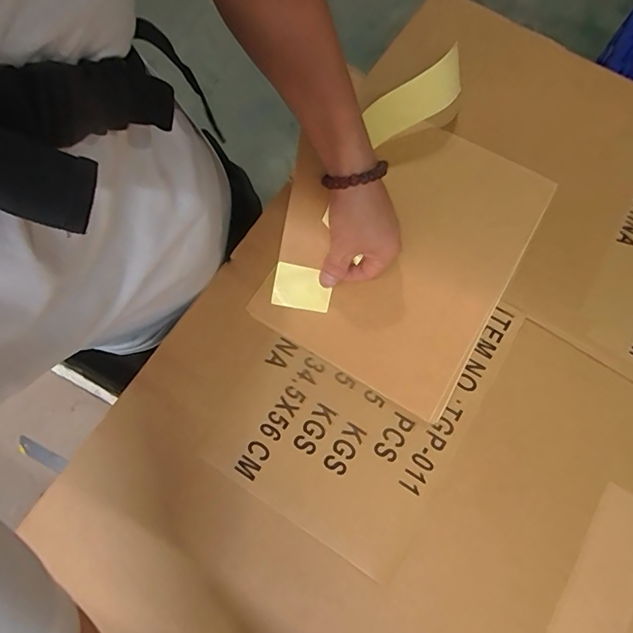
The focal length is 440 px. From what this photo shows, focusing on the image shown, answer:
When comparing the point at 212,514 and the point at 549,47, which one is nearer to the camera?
the point at 212,514

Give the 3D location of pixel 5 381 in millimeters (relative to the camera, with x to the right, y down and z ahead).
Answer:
(-145, 31, 204)

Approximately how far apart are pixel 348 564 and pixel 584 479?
227mm

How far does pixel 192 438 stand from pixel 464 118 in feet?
1.584

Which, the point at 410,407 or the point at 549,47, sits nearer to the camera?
the point at 410,407

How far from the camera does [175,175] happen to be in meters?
0.347

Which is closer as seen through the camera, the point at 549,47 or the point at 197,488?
the point at 197,488

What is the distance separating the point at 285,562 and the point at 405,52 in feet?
1.953

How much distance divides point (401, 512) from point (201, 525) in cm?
17.8

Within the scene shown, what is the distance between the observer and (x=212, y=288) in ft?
1.524

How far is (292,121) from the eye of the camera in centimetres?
151.4

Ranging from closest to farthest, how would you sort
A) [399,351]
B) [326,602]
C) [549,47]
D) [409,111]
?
[326,602], [399,351], [409,111], [549,47]

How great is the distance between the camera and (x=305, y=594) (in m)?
0.373

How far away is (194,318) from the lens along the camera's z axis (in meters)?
0.455

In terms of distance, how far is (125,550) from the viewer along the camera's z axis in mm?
384

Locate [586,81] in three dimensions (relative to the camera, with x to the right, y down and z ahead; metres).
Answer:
(0.330, -0.288, 0.545)

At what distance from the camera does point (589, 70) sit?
54.8cm

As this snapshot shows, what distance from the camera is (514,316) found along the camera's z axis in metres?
0.449

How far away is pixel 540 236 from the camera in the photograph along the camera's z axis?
1.553 feet

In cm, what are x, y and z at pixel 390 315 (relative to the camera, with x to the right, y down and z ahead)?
(7.6, -0.1, 45.0)

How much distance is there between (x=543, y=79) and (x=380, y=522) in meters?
0.551

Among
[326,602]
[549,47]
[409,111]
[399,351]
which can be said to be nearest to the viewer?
[326,602]

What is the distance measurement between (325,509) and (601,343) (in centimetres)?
31.7
